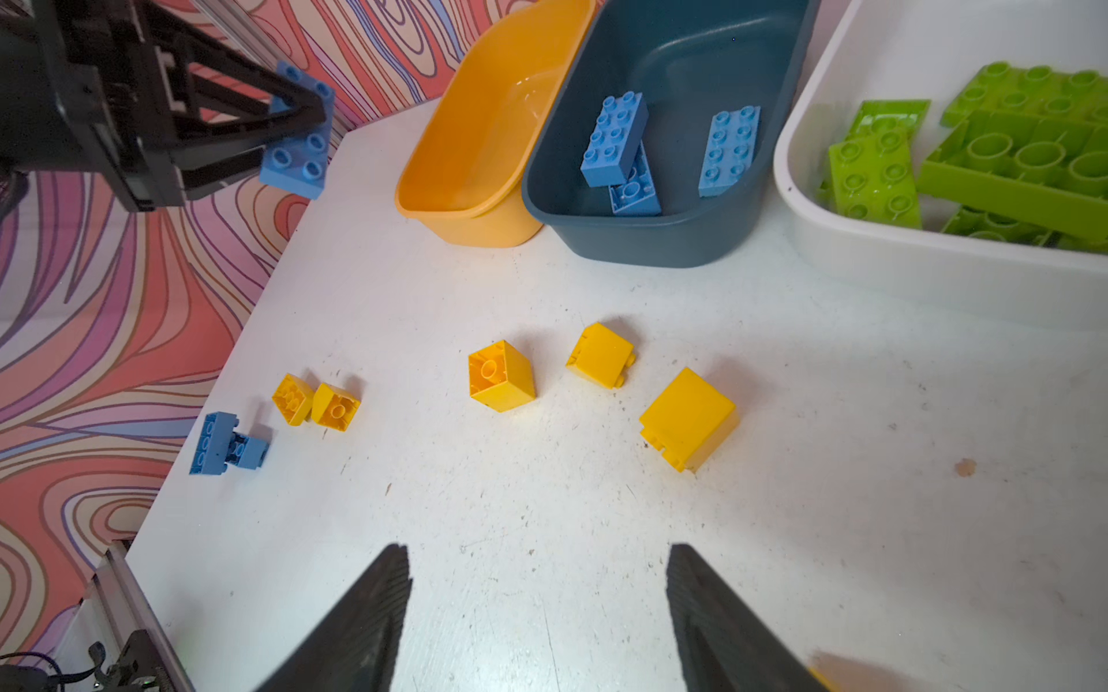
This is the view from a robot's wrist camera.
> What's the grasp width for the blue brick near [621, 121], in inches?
1.4 inches wide.
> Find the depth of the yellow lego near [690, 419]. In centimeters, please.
Looks like 20.1 centimeters.
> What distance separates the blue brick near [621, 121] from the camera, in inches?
It's about 11.3 inches away.
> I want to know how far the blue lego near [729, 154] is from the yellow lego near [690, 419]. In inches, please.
7.3 inches or so.
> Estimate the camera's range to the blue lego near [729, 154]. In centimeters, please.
Its depth is about 27.4 centimeters.
